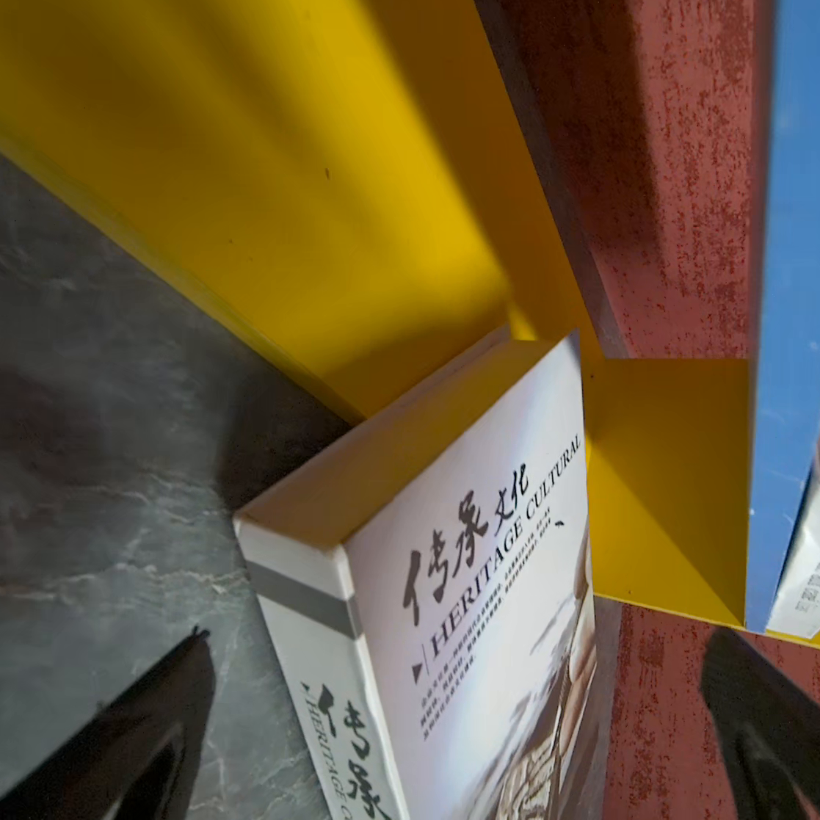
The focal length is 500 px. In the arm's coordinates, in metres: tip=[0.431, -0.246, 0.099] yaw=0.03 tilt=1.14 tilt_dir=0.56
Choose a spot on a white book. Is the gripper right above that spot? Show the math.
White book: pixel (417, 549)
Where the gripper would land: (185, 575)
Offset right in the picture: about 0.039 m
Offset up in the picture: about 0.003 m
Picture right, in the arm's axes = (cos(yaw), sin(yaw)) = (cos(0.03), sin(0.03)) = (1.000, 0.030)
Picture up, in the arm's axes = (-sin(yaw), cos(yaw)) = (-0.030, 1.000)
Move = offset right * picture right + offset up * picture up = 0.039 * (1.000, 0.030) + 0.003 * (-0.030, 1.000) = (0.039, 0.004) m
New position = tip + move = (0.431, -0.246) + (0.039, 0.004) = (0.470, -0.242) m
Distance to move = sqrt(0.039^2 + 0.004^2) = 0.039 m
Lined up (within 0.02 m)? 0.039 >= 0.02, so no
